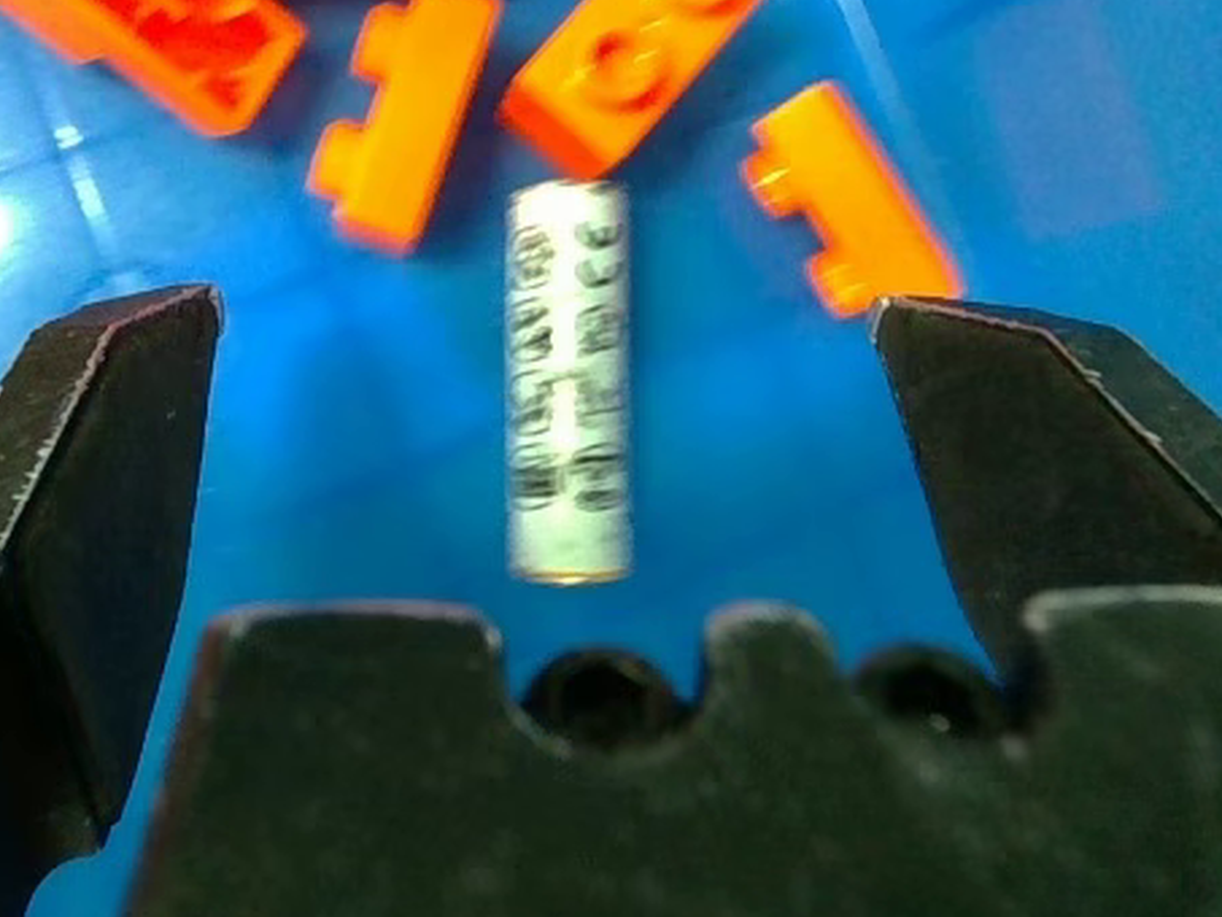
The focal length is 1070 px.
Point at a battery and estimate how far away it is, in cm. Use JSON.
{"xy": [570, 381], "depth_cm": 12.7}
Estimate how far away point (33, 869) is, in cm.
6.6
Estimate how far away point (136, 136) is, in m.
0.133
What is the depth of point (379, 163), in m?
0.124
